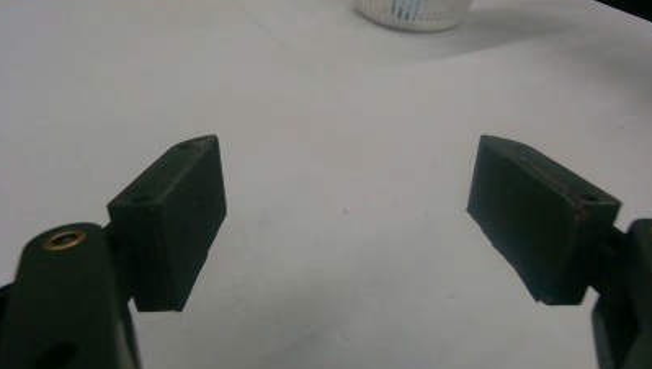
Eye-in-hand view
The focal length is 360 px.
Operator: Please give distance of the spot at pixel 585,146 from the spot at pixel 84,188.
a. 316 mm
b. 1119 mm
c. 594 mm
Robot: a.
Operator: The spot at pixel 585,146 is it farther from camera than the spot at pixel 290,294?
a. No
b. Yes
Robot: b.
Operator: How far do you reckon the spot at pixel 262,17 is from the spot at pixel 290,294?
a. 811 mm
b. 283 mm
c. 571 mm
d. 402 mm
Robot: b.
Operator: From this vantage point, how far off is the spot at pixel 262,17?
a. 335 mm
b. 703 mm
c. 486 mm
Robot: a.
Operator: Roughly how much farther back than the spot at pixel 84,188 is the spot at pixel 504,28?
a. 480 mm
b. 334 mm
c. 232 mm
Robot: c.
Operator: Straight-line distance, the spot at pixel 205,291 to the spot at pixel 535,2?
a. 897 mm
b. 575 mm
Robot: b.
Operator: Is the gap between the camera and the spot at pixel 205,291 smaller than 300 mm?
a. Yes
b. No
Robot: a.
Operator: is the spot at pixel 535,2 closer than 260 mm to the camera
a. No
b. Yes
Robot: a.
